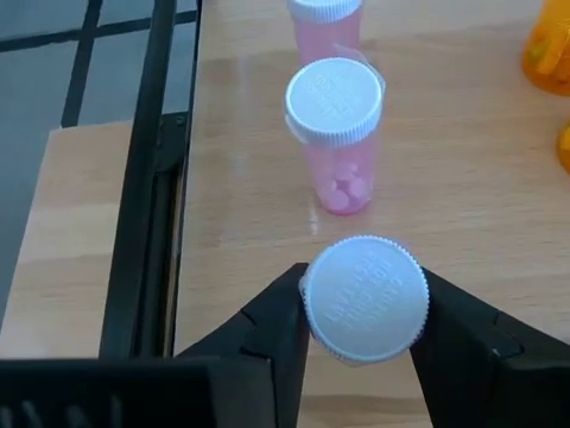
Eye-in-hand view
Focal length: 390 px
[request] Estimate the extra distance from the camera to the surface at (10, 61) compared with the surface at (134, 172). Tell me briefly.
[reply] I'd say 67.5 inches.
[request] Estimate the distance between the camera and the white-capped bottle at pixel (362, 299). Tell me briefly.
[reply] 3.3 inches.
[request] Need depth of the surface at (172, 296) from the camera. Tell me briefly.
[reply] Estimated at 6.6 inches.
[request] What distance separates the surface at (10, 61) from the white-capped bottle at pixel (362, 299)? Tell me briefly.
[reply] The distance is about 90.5 inches.
